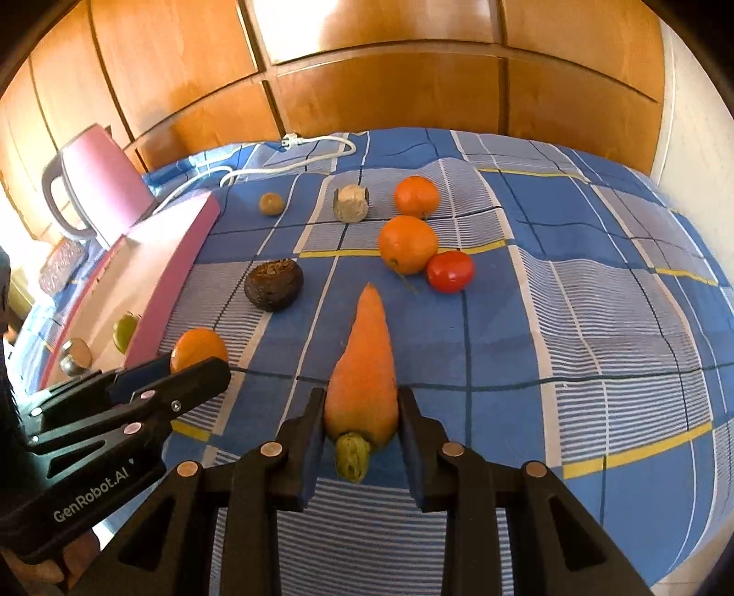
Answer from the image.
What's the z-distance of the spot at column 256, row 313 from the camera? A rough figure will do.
Its depth is about 19 cm.
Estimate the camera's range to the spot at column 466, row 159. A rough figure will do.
About 29 cm.
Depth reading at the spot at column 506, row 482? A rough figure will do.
6 cm.
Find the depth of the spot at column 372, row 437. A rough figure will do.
Roughly 10 cm from the viewpoint.
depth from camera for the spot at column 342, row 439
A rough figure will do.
About 9 cm from the camera.
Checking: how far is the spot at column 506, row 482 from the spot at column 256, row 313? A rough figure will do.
Close to 18 cm.
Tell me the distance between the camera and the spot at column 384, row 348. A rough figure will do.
Depth: 13 cm.
